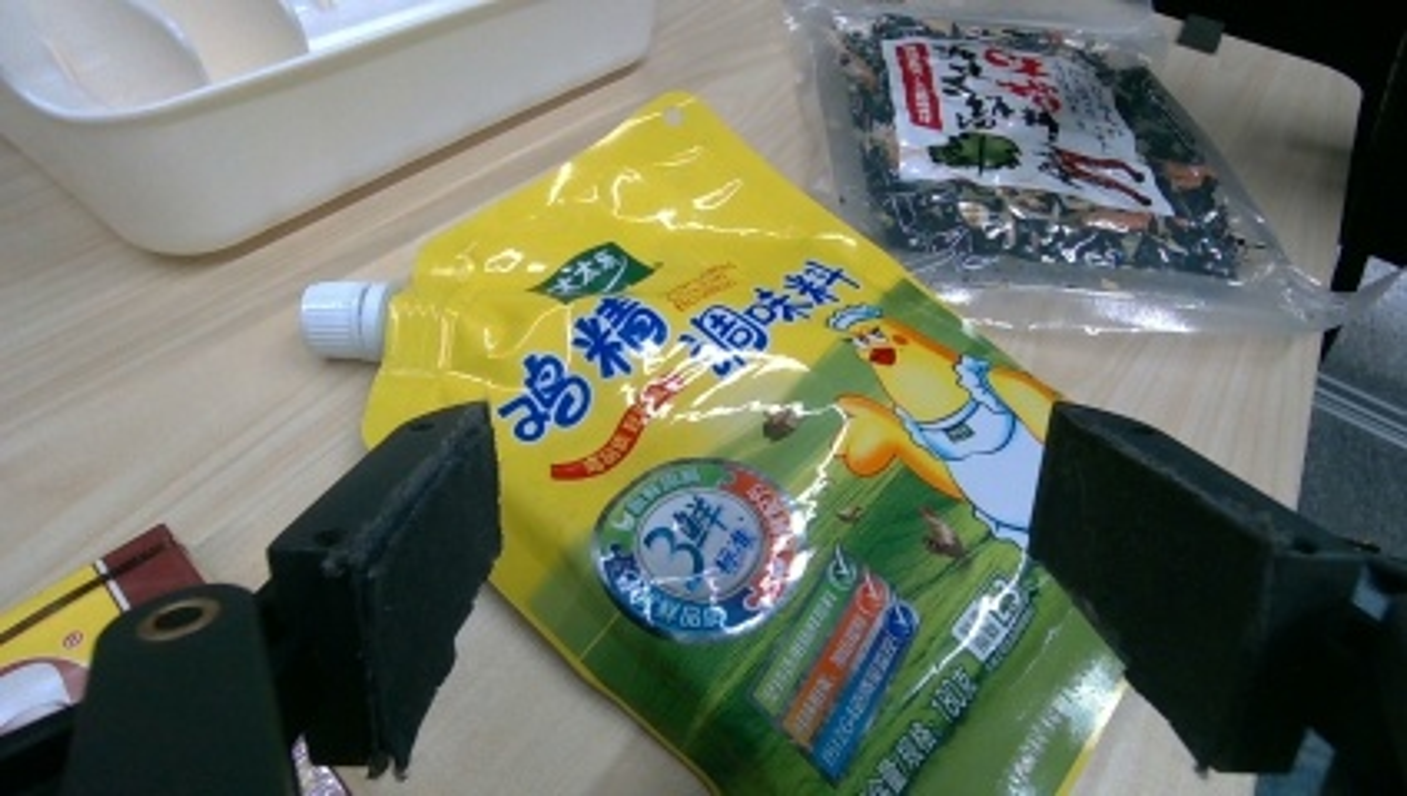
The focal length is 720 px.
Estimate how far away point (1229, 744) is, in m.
0.07
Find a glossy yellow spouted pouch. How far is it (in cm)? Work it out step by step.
Position in the image: (768, 429)
Edge pixels: (456, 228), (1080, 755)
Span in pixels = √((1080 - 456)² + (755 - 228)²) = 817 px
Real span ≈ 20.0 cm
Distance = focal length × real span / span in pixels = 720 × 20.0 / 817 = 17.6 cm
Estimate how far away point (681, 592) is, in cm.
14.0
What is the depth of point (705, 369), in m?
0.17
